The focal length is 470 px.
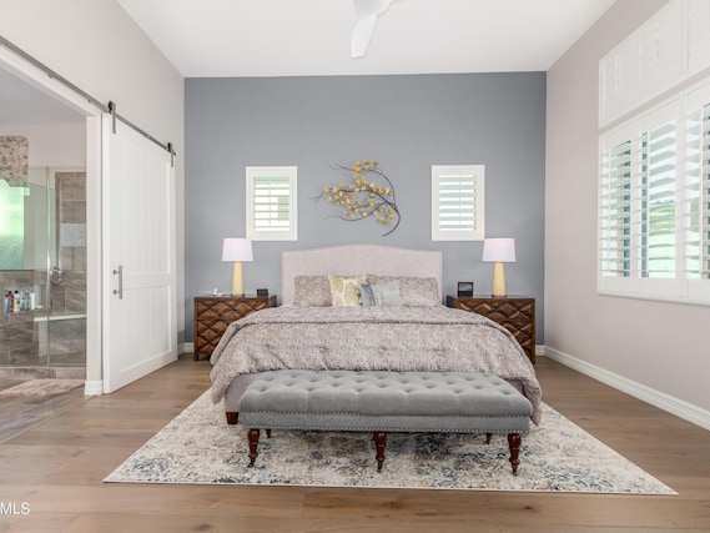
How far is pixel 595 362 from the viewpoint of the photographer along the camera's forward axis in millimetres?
4521

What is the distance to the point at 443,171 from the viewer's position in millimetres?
5550

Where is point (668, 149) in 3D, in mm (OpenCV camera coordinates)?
(2275, -854, 3491)

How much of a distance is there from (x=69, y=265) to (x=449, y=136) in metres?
4.57

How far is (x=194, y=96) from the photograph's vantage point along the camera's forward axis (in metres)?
5.57

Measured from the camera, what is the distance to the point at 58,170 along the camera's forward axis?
5282 mm

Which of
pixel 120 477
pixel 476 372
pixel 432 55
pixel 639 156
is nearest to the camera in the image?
pixel 120 477

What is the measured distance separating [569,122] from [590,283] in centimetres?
173

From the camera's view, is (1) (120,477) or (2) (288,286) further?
(2) (288,286)

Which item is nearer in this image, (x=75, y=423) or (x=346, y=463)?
(x=346, y=463)

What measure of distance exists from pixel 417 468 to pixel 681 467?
138 cm

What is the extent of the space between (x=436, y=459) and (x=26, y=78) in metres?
3.39

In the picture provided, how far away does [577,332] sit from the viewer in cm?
490

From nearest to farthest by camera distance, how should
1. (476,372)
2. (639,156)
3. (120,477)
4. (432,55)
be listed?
(120,477), (476,372), (639,156), (432,55)

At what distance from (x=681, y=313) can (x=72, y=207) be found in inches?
228

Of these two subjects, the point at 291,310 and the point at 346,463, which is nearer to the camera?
the point at 346,463

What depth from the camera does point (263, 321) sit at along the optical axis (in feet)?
10.5

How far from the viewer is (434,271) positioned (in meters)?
5.44

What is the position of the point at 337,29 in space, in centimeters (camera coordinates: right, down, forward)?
(-17, -227, 448)

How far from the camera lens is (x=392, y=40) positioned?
4718 millimetres

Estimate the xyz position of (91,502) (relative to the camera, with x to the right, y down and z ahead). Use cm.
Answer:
(-117, 105, 205)

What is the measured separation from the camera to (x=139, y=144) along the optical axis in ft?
14.3

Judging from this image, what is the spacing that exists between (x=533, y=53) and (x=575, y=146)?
1130 mm
